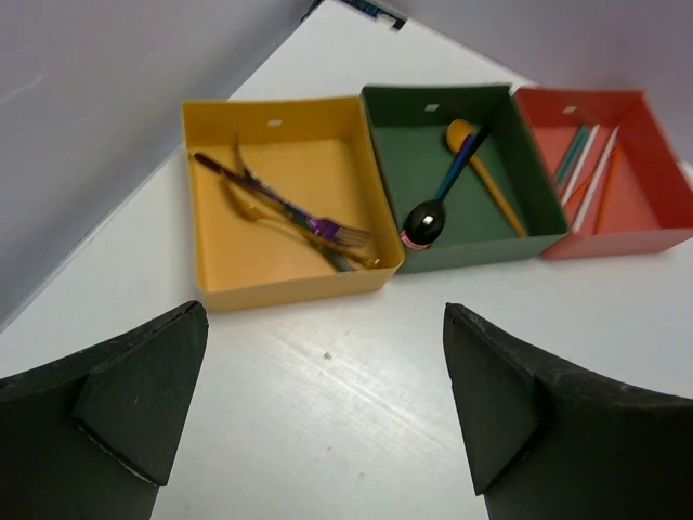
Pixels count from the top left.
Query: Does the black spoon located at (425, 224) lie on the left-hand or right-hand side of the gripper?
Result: right
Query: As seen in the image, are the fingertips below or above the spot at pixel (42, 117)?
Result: Below.
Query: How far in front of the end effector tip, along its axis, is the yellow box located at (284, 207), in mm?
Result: 243
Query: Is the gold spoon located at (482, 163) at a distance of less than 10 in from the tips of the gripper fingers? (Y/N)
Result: N.
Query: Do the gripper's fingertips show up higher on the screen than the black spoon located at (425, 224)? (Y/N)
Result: N.
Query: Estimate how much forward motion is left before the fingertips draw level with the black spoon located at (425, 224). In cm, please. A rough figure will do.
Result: 23
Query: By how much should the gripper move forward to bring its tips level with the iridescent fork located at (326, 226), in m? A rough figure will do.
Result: 0.22
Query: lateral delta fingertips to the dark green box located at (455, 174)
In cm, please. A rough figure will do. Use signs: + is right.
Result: +14
